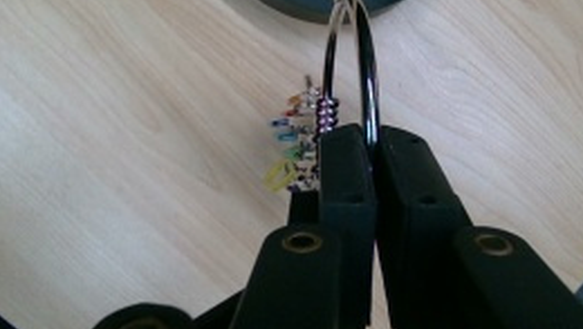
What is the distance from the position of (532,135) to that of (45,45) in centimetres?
30.5

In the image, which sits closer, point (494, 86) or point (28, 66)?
point (28, 66)

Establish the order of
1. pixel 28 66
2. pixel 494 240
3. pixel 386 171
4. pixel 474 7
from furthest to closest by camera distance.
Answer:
pixel 474 7, pixel 28 66, pixel 386 171, pixel 494 240

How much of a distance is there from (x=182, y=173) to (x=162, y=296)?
0.074 metres

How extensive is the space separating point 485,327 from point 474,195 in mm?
274

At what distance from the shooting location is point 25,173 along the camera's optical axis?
28.2 cm

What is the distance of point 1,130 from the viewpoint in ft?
0.917

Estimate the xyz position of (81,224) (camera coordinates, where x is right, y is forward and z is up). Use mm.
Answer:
(-118, 287, -34)

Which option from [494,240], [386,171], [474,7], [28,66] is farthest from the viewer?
[474,7]

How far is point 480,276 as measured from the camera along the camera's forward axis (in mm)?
64

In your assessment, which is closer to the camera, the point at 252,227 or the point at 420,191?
the point at 420,191

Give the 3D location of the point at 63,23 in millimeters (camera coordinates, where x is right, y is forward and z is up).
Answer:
(-126, 279, 79)

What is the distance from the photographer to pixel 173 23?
0.936 ft

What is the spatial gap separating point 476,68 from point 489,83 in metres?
0.014

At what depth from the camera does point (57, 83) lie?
11.06 inches

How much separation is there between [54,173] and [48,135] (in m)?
0.022

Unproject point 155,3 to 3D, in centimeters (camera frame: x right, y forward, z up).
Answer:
(-7.7, 28.3, 9.3)

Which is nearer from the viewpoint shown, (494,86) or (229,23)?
(229,23)

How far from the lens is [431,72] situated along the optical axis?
0.306 meters

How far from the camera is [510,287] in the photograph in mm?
62

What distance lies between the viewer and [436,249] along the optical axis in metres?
0.078

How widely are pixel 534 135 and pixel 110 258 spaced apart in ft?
0.917

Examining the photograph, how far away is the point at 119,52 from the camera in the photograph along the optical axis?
0.929 feet
